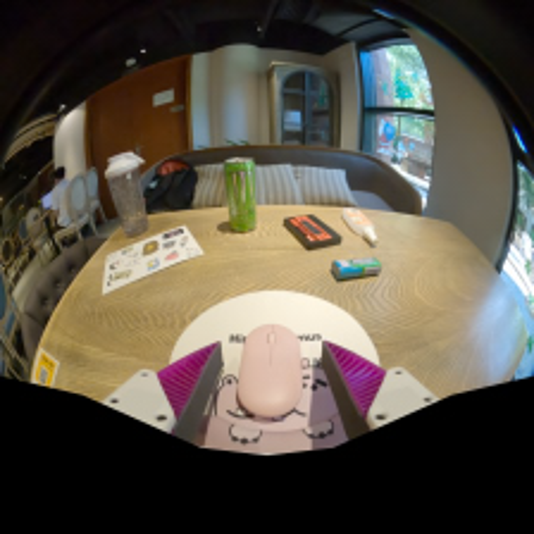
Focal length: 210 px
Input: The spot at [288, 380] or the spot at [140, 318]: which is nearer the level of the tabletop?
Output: the spot at [140, 318]
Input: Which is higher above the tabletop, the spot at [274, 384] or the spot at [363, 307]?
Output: the spot at [274, 384]
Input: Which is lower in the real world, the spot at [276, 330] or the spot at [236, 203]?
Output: the spot at [276, 330]
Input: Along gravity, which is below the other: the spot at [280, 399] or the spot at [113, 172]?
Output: the spot at [280, 399]
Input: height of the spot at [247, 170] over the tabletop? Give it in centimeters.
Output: approx. 13 centimeters
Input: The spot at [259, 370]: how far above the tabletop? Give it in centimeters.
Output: approx. 3 centimeters
